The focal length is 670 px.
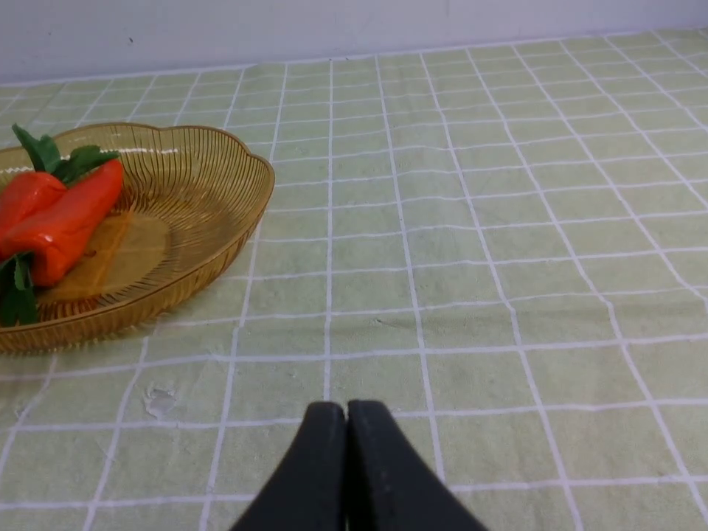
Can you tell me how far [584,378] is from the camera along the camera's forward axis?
1.055 feet

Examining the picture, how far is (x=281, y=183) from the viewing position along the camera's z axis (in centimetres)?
50.7

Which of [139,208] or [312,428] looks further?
[139,208]

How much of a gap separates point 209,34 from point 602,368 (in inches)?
22.68

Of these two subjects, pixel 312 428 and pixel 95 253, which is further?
pixel 95 253

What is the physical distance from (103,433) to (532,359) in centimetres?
20.9

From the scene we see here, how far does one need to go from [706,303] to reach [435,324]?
0.466ft

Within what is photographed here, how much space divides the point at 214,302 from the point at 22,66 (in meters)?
0.524

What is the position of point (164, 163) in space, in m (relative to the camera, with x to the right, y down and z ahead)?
(-0.142, -0.076, 0.495)

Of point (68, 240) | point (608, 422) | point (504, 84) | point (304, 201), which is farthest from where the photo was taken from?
point (504, 84)

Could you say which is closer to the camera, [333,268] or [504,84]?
[333,268]

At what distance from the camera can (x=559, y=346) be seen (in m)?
0.341

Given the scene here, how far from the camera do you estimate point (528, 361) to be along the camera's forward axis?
0.333 metres

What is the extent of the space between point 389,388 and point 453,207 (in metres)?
0.177

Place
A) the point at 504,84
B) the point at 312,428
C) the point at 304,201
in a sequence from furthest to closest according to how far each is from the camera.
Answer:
the point at 504,84 → the point at 304,201 → the point at 312,428

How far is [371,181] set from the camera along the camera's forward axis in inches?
19.69

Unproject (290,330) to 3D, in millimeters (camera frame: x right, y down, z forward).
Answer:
(-35, 36, 363)

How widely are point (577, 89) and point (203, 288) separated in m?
0.404

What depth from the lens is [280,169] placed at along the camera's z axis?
52.7 centimetres

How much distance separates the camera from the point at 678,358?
0.330 meters

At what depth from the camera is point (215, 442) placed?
30.1 centimetres

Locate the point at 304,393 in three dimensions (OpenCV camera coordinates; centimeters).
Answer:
(-2.4, 6.2, 32.4)

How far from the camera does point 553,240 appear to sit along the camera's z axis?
1.382ft
